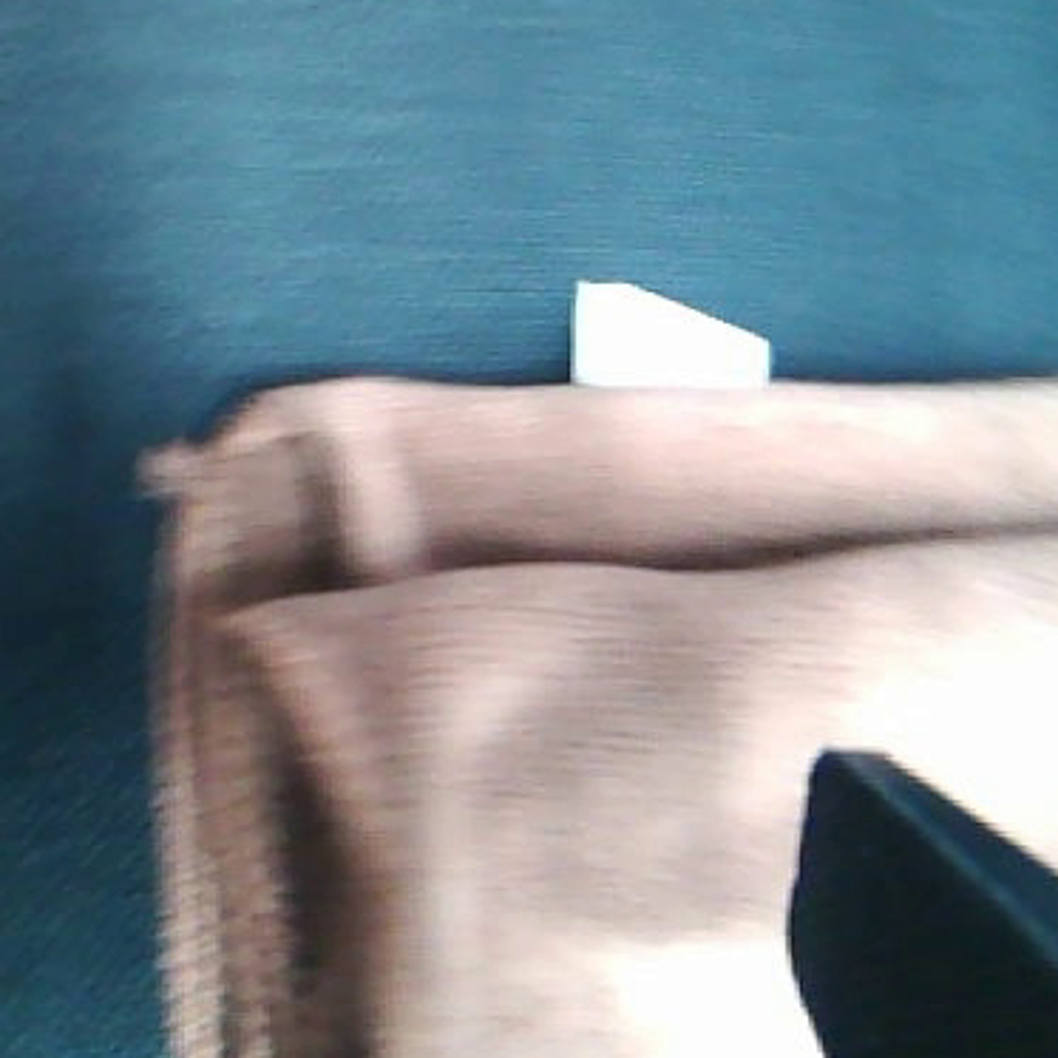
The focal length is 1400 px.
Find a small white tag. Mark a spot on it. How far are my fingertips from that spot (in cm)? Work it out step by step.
Where the fingertips would meet: at (357, 856), depth ≈ 12.1 cm
Small white tag: at (670, 338), depth ≈ 19.1 cm
Forward = object depth − fingertip depth = 19.1 − 12.1 = 7.0 cm
Right of the fingertips ≈ 4.3 cm
Down from the fingertips ≈ -5.2 cm
Distance = √(forward² + right² + down²) = √(7.0² + 4.3² + (-5.2)²) = 9.7 cm
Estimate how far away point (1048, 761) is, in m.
0.21
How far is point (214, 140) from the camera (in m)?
0.16
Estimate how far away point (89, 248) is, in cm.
15.6
